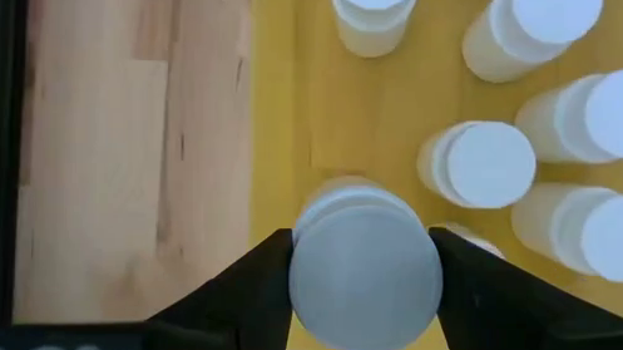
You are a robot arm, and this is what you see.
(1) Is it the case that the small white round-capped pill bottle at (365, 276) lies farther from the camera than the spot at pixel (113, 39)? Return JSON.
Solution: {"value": false}
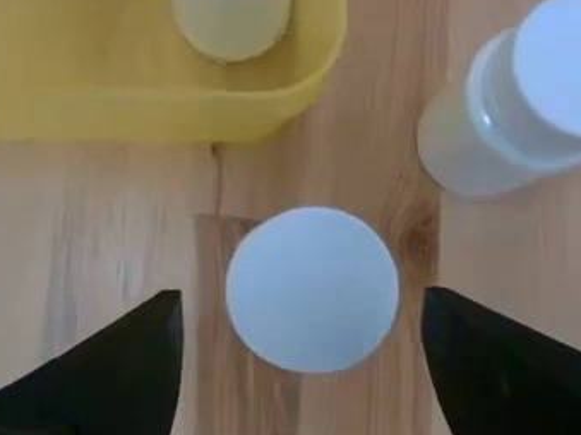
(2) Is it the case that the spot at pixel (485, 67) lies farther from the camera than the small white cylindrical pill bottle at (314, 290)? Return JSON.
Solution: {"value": true}
